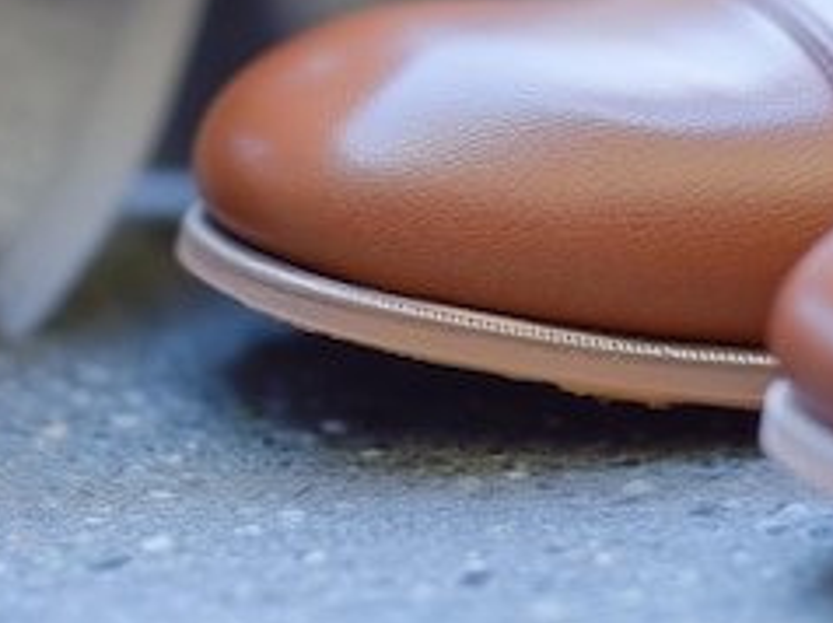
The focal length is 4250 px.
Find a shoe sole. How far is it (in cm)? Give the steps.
Location: (474, 334)
Opposite edges: (187, 264), (761, 397)
Size in the image = sqrt((761 - 187)^2 + (397 - 264)^2) = 589 px
Physical size ≈ 8.4 cm
Depth = focal length * physical size / size in the image = 4250 * 8.4 / 589 = 60.6 cm
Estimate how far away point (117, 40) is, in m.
0.728
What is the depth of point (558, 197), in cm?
60.3
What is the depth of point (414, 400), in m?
0.629
